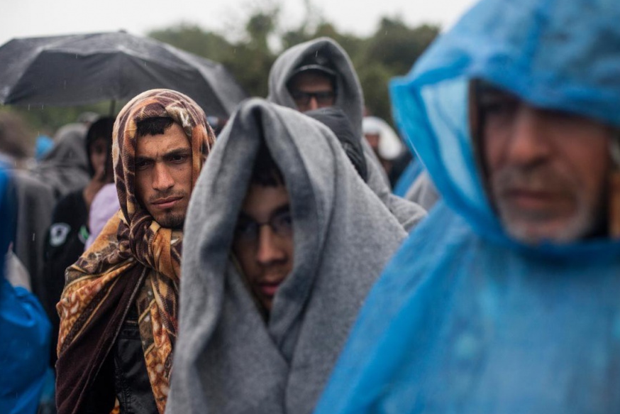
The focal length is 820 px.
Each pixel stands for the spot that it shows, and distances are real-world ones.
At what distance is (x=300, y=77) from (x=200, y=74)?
3.38 feet

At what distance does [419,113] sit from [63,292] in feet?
6.74

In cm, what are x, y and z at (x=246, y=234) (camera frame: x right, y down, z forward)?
(-18, 8, 226)

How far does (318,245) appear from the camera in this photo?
2138 mm

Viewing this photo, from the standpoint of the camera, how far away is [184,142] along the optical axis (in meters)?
3.34

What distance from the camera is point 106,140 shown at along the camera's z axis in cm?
563

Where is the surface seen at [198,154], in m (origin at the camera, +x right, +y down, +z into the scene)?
(-0.46, -0.22, 3.34)

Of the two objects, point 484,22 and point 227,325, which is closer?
point 484,22

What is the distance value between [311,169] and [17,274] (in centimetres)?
282

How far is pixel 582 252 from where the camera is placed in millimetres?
1538

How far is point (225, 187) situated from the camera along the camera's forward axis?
2182 millimetres

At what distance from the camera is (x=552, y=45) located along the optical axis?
1.54m

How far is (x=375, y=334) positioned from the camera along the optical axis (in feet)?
6.23

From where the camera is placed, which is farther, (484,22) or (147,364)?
(147,364)

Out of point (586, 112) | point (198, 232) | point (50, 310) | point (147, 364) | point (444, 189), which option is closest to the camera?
point (586, 112)

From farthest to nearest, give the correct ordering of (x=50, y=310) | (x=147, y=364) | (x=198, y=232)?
1. (x=50, y=310)
2. (x=147, y=364)
3. (x=198, y=232)

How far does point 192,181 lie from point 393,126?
22.9 m

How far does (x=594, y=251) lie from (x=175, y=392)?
1.16m

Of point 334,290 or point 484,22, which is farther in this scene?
point 334,290

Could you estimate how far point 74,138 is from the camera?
8.35 m

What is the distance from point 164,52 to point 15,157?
1254 mm

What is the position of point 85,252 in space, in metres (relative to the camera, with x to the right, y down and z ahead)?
(-0.97, 0.20, 3.51)

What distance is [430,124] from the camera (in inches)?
76.9
